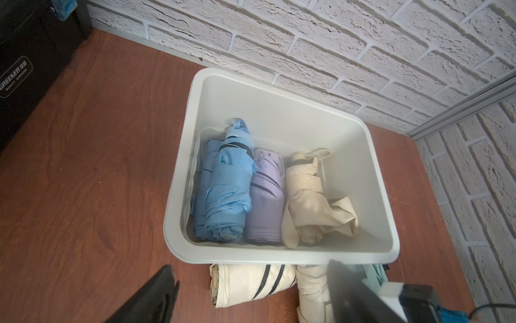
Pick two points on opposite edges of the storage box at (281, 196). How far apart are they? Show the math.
True span ≈ 21.7 cm
Opposite edges: (281, 263), (282, 90)
Span in pixels = √((282 - 281)² + (263 - 90)²) = 173 px
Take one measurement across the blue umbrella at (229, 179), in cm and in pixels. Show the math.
True span ≈ 5.5 cm
Opposite edges: (211, 177), (250, 182)
Span in pixels = √((250 - 211)² + (182 - 177)²) = 39 px
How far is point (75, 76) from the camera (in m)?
0.32
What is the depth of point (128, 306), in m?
0.07
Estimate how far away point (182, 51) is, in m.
0.44
